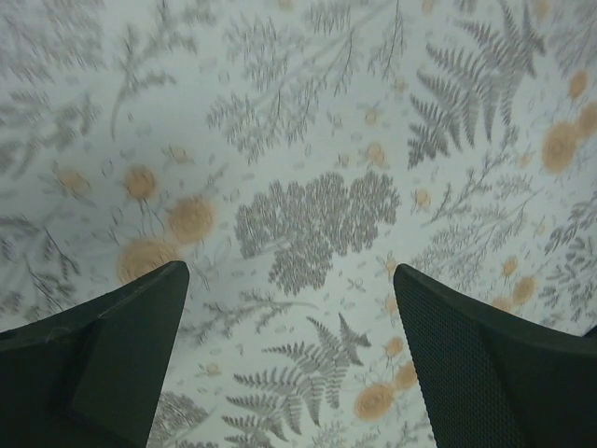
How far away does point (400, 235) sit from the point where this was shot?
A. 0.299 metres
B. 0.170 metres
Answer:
A
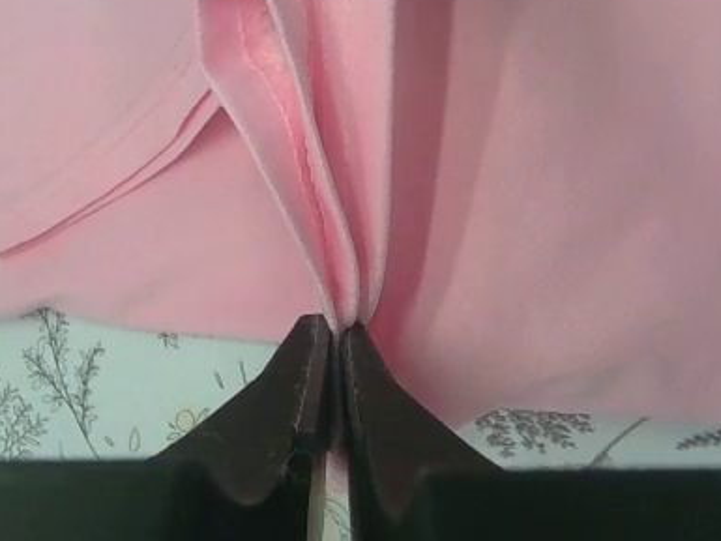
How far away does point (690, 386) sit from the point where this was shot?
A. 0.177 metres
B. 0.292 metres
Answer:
A
